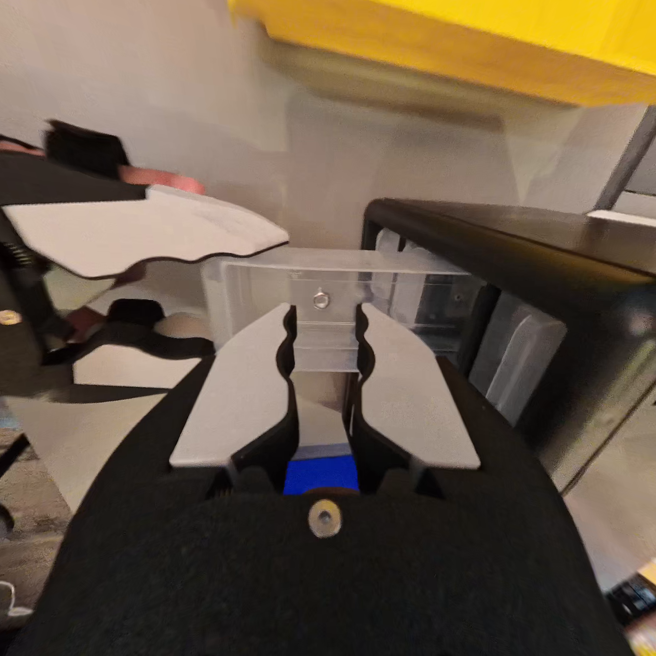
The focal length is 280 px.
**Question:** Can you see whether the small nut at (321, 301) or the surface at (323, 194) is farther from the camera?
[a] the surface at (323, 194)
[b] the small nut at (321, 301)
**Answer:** [a] the surface at (323, 194)

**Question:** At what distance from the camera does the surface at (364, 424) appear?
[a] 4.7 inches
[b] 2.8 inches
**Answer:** [b] 2.8 inches

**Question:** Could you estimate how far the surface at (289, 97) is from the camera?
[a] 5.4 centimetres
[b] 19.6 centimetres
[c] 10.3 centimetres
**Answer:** [b] 19.6 centimetres

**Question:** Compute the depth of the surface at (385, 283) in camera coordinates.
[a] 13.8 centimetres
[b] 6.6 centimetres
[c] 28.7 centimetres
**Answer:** [a] 13.8 centimetres

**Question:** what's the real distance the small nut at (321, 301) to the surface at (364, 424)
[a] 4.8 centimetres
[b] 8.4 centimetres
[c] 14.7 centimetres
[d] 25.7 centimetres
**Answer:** [b] 8.4 centimetres

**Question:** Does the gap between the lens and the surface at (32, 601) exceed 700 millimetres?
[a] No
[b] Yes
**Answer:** [b] Yes

